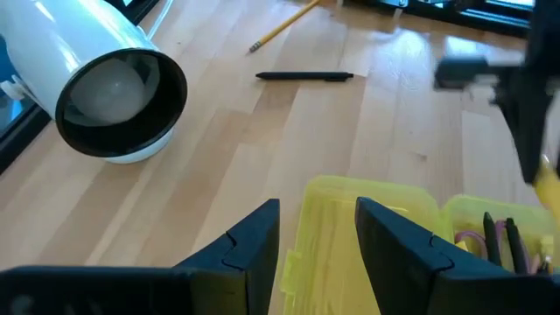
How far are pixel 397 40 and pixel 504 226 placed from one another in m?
0.330

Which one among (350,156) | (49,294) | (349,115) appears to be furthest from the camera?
(349,115)

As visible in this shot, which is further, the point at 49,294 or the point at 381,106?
the point at 381,106

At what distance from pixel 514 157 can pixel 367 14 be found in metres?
0.337

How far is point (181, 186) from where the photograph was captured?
32.6 centimetres

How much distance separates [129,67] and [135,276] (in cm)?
26.3

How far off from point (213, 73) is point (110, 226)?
0.804ft

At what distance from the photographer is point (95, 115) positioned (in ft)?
0.841

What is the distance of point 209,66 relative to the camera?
42.6 cm

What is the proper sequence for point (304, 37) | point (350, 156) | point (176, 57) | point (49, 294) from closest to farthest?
point (49, 294) < point (350, 156) < point (176, 57) < point (304, 37)

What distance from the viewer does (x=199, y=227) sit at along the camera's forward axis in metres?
0.304

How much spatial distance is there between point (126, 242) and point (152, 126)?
12.3cm

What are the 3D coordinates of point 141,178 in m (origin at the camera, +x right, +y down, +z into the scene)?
(-0.164, 0.020, 0.328)

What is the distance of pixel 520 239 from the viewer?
0.996 feet

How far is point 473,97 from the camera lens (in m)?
0.425

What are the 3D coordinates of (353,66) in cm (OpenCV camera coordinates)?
(11.2, -14.9, 44.5)

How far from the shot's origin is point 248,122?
37.8 cm

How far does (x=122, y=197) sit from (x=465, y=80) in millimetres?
355

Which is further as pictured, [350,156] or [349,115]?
[349,115]

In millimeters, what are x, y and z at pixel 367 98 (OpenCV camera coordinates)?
(123, -91, 411)

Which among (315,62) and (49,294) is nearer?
(49,294)

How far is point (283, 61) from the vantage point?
440mm

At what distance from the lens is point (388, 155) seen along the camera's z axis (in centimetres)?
36.4
